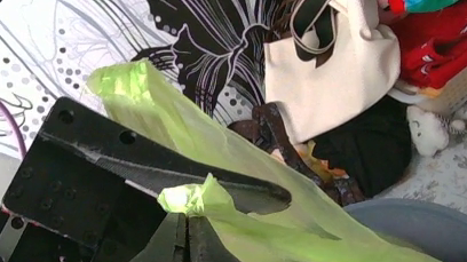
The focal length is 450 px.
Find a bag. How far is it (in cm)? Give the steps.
Position in the image: (316, 95)
Opposite edges: (265, 99), (384, 25)
Size in pixels = sqrt((384 - 265)^2 + (99 - 25)^2) = 140 px
True size ≈ 25.5 cm
Distance from the camera = focal length * true size / size in pixels = 450 * 25.5 / 140 = 82.0 cm
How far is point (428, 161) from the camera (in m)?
0.698
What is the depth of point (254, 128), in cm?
87.3
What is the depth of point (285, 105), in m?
0.842
